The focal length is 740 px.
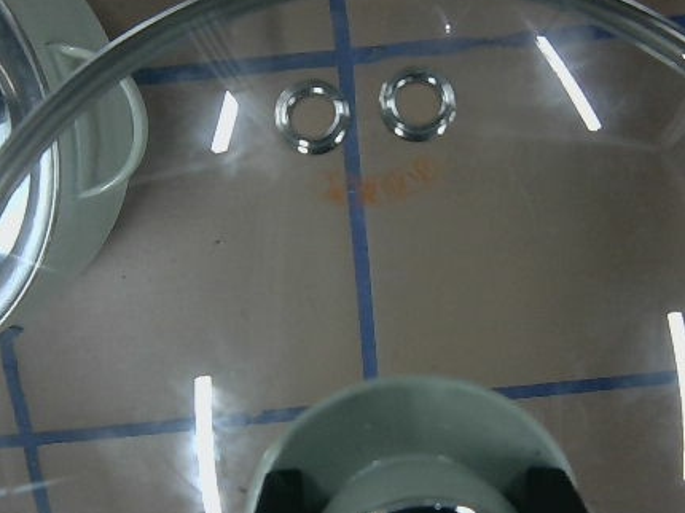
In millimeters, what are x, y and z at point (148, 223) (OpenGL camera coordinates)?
(-125, 21, -478)

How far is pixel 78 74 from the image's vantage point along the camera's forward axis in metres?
0.177

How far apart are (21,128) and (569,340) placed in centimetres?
38.0

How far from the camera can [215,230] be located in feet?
1.572

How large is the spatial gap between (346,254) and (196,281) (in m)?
0.100

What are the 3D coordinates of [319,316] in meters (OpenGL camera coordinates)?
(-0.015, -0.040, -0.493)

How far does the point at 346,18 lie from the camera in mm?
426

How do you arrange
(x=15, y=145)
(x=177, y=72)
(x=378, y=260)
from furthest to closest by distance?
(x=378, y=260)
(x=177, y=72)
(x=15, y=145)

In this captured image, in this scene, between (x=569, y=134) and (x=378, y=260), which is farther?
(x=378, y=260)

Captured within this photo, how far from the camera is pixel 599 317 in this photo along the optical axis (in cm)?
46.8

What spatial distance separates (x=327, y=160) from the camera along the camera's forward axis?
1.525 feet

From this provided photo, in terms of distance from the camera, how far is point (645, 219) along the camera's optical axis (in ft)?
1.485

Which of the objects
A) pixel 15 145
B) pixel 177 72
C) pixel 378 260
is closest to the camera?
pixel 15 145

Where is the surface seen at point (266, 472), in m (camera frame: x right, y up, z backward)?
(-0.015, -0.044, -0.150)

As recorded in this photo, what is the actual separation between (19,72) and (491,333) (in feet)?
1.028

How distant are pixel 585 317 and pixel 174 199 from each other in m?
0.274

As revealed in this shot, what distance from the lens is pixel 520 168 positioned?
0.456 m

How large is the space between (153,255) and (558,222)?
10.25 inches

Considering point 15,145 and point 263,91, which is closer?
point 15,145

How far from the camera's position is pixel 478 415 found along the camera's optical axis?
0.483 feet

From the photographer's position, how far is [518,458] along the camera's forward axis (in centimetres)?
14.6

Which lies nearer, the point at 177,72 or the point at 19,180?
the point at 19,180

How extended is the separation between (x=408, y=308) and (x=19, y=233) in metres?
0.245
